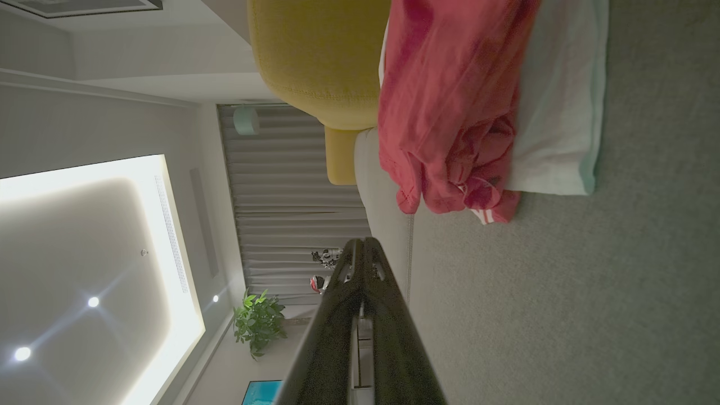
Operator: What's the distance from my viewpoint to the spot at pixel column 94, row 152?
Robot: 2.120 meters
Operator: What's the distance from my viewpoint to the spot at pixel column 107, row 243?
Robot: 2.232 meters
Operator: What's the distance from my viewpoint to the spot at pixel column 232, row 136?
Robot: 3.713 meters
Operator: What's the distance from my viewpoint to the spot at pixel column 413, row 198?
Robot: 0.216 meters
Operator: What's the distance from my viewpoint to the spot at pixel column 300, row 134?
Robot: 3.745 meters
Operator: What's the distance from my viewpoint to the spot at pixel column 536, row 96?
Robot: 0.152 meters
